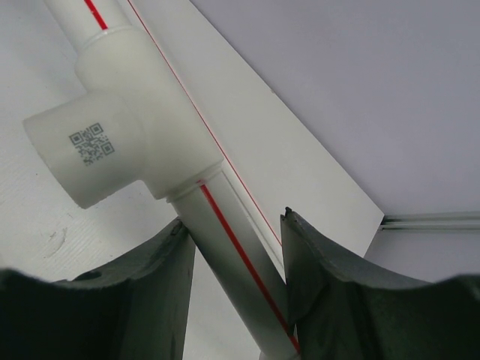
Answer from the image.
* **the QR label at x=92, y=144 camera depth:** 10 centimeters
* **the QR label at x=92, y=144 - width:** 1 centimeter
